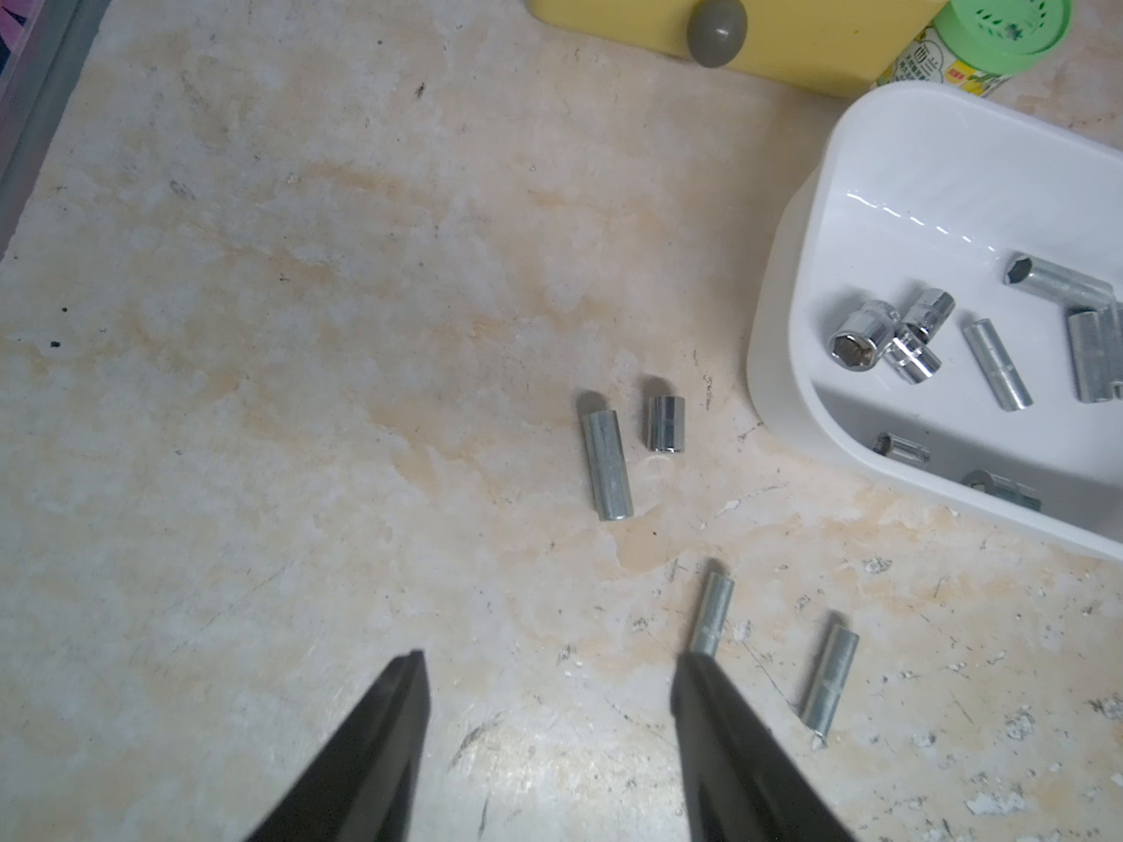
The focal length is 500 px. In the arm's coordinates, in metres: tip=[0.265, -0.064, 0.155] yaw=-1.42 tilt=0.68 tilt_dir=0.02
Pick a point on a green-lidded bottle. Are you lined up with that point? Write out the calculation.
Green-lidded bottle: pixel (1008, 6)
Going straight down, the gripper lands at: (530, 574)
Error right in the picture ≈ 0.230 m
Error up in the picture ≈ 0.256 m
Picture right, in the arm's axes = (cos(yaw), sin(yaw)) = (cos(-1.42), sin(-1.42)) = (0.150, -0.989)
Picture up, in the arm's axes = (-sin(yaw), cos(yaw)) = (0.989, 0.150)
Move = error right * picture right + error up * picture up = 0.230 * (0.150, -0.989) + 0.256 * (0.989, 0.150) = (0.288, -0.189) m
Goal = tip + move = (0.265, -0.064) + (0.288, -0.189) = (0.553, -0.253) m
Length of the move = sqrt(0.288^2 + (-0.189)^2) = 0.344 m
Lined up (within 0.02 m)? 0.344 >= 0.02, so no
